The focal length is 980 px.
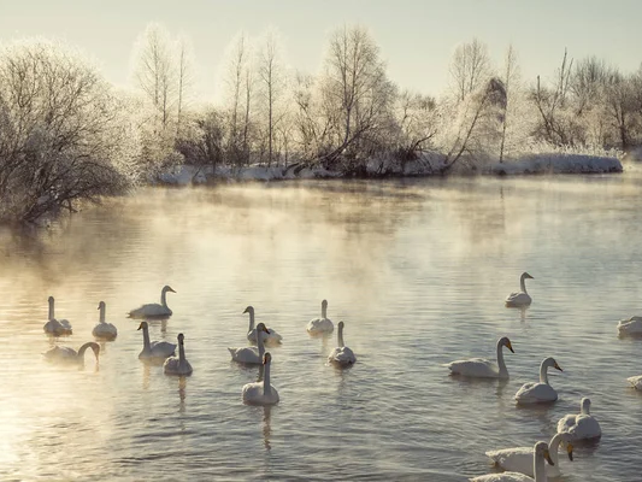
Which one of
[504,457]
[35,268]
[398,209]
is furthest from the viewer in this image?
[398,209]

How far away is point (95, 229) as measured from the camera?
49.1m

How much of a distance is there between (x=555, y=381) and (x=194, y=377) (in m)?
7.12

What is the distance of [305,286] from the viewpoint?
102 feet

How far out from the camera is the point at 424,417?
1677 centimetres

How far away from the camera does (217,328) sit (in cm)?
2444

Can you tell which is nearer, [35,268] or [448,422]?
[448,422]

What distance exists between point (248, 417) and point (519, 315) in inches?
442

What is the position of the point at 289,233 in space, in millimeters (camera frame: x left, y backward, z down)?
(1512, -47168, -378)

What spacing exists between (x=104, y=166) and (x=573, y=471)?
3854 centimetres

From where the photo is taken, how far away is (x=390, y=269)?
114 ft

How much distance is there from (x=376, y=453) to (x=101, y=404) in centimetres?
559

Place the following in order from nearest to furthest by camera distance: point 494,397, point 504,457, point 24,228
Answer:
point 504,457 → point 494,397 → point 24,228

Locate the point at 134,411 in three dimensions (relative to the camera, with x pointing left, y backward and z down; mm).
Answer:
(3316, -17367, 3028)

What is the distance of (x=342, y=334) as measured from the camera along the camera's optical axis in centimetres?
2290

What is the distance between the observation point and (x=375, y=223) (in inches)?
2012

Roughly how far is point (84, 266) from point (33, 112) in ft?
46.9

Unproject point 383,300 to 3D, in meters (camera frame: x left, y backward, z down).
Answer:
(-1.81, -28.27, 1.73)

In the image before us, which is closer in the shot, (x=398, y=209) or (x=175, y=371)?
(x=175, y=371)

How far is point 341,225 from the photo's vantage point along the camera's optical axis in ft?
165

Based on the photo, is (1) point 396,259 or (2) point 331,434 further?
(1) point 396,259

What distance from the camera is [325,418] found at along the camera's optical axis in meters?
16.8

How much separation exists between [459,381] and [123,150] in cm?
3479
